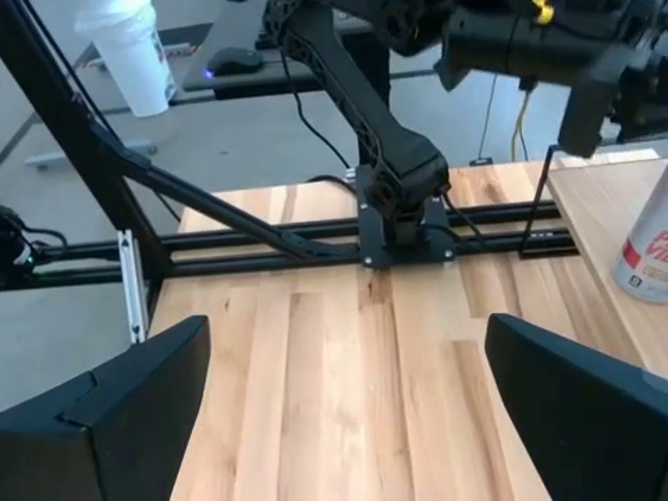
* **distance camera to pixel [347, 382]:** 528 mm.
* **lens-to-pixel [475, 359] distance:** 529 mm.
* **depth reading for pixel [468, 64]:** 352 mm.
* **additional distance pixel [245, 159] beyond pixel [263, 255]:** 1532 mm.
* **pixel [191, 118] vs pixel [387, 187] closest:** Pixel [387, 187].
